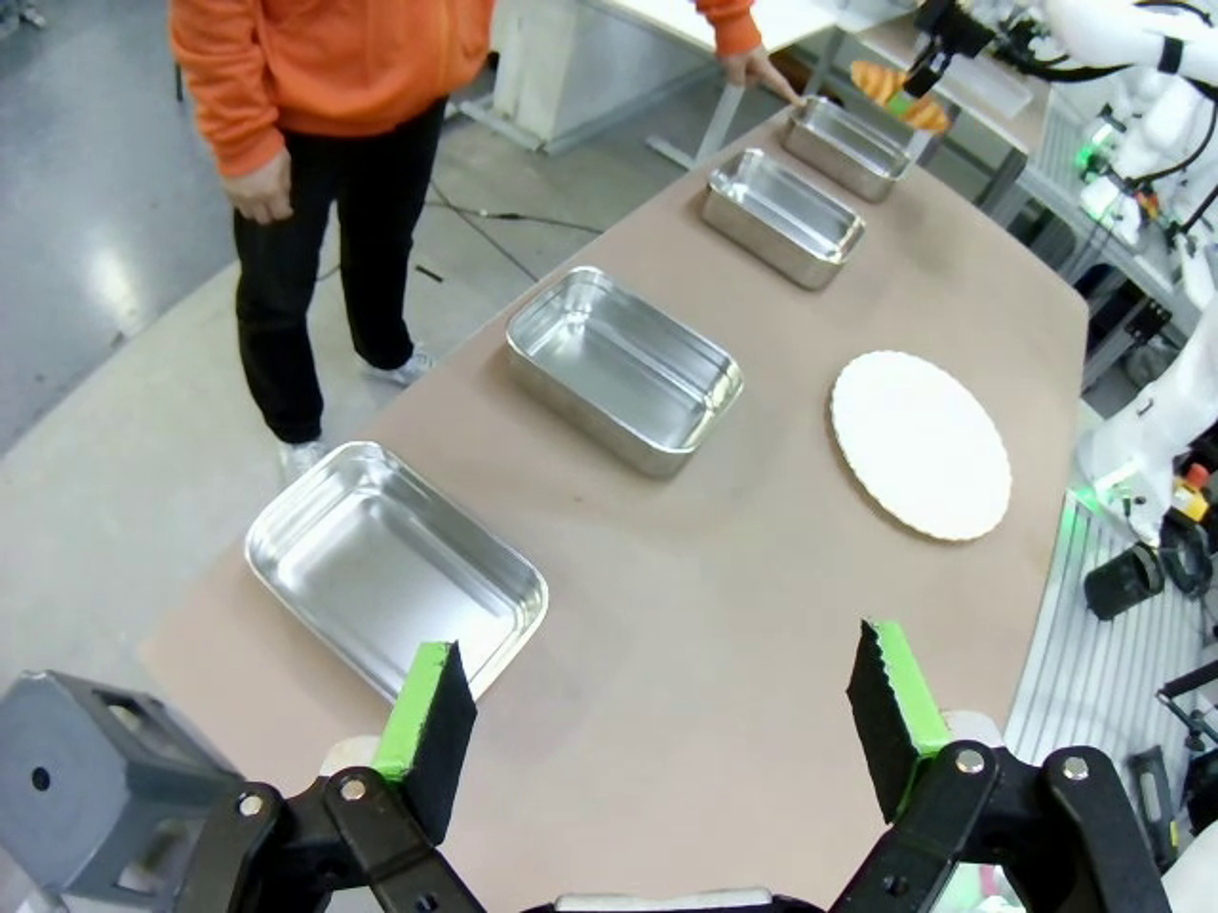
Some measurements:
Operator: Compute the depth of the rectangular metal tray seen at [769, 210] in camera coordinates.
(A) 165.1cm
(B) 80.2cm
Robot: B
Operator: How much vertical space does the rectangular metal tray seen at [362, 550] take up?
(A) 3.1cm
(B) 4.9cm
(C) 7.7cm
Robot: B
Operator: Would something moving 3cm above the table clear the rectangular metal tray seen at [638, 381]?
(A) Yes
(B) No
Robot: B
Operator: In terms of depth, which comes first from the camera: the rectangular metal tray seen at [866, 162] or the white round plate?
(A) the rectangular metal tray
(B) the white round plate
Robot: B
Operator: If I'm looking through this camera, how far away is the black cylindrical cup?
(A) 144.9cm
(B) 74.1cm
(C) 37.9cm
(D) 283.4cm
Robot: B
